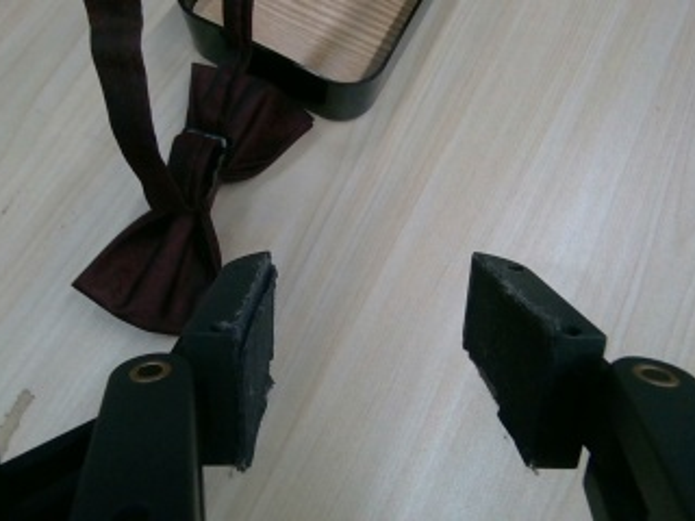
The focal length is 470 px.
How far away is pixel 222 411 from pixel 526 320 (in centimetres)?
5.1

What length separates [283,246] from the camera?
8.05 inches

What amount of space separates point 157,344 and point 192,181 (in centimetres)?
7.2

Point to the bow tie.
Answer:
[185,205]

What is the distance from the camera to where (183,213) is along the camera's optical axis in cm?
18.0

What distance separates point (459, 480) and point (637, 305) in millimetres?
112

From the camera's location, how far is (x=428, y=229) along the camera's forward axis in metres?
0.214

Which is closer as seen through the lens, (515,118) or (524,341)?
(524,341)

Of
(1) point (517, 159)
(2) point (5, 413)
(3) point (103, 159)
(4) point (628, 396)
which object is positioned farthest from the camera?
(1) point (517, 159)

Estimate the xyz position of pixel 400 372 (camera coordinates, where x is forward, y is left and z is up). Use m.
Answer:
(0.197, -0.022, -0.047)

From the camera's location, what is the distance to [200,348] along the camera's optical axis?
0.071 metres

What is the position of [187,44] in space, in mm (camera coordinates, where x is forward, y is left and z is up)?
(224, 78, 105)

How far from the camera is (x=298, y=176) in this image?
0.700 ft

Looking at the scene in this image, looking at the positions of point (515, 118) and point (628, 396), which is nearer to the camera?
point (628, 396)

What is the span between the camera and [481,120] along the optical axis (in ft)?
0.756

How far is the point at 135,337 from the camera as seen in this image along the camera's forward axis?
0.189 meters

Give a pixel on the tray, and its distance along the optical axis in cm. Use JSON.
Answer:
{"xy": [326, 55], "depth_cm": 22.0}

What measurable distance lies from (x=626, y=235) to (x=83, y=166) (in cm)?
25.0

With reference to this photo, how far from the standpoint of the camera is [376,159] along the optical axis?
220mm
